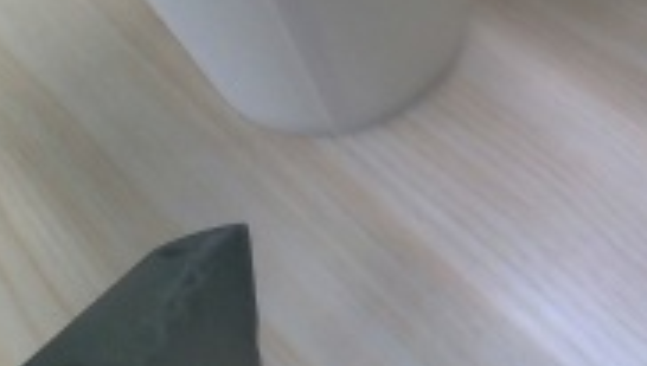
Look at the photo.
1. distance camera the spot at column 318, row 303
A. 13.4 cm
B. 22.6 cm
A.
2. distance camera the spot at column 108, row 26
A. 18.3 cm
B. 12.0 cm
A.
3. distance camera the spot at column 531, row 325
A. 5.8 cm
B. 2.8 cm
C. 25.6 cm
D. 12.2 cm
D.
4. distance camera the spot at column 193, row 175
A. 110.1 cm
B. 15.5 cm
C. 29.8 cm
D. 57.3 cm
B.
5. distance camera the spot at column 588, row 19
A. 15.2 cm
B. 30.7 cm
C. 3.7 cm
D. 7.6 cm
A.
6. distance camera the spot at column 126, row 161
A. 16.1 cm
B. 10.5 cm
A.
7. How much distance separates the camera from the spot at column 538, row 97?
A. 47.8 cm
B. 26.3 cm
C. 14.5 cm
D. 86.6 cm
C.
